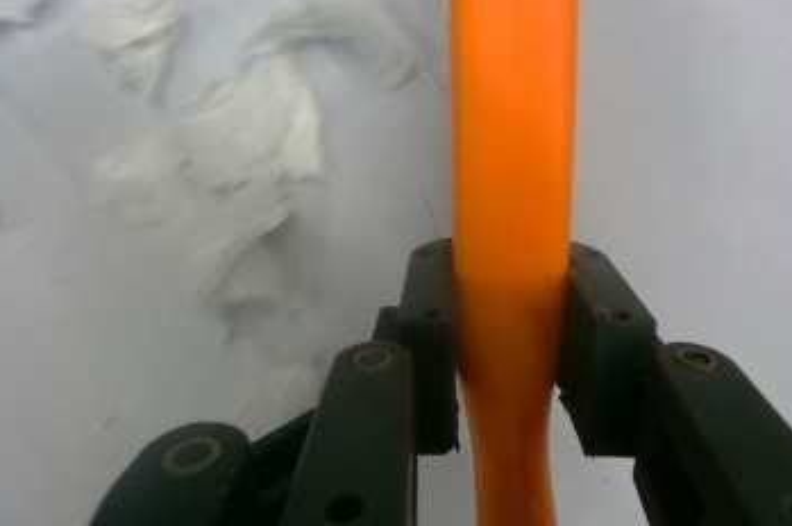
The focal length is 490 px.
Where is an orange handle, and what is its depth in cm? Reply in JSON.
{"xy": [511, 17], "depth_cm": 8.0}
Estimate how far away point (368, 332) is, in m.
0.173
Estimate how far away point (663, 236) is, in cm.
17.6
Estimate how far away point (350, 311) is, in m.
0.173
